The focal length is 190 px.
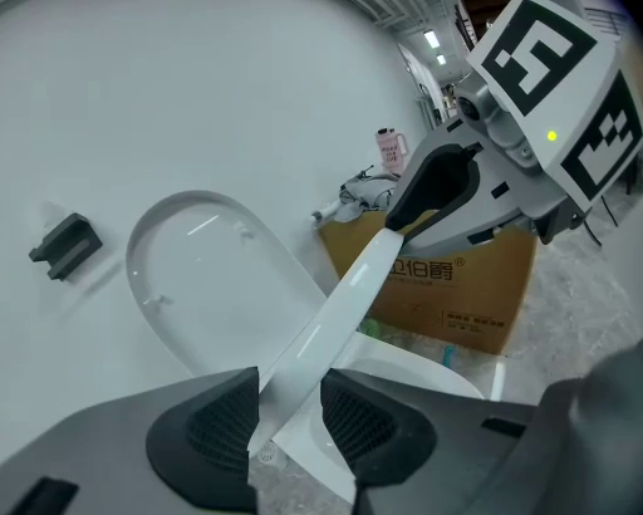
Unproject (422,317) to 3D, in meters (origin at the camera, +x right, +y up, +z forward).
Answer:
(0.471, -0.262, 0.811)

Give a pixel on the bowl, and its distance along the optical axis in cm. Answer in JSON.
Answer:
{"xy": [423, 371], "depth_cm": 37.7}

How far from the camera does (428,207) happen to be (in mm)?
174

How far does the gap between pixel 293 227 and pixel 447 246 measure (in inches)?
28.70

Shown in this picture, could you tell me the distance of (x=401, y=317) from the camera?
89.8 cm

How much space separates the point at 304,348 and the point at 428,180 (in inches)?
6.58

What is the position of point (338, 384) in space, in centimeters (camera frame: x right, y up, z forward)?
(0.9, -5.6, 7.3)

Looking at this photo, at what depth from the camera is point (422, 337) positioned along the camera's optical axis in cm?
87.0

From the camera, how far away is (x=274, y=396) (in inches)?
3.32

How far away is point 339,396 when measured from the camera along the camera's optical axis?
7.1 centimetres

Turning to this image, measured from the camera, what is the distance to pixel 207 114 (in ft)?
1.709

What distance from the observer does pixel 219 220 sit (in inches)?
16.48

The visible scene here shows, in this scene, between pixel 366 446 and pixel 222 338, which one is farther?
pixel 222 338

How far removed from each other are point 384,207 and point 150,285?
0.712 m

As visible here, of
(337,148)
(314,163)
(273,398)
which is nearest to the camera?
(273,398)

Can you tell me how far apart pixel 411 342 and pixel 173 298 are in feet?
3.320

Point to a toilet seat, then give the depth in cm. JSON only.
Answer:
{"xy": [348, 305], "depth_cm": 11.0}

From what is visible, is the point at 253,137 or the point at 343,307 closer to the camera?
the point at 343,307

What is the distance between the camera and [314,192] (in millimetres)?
894
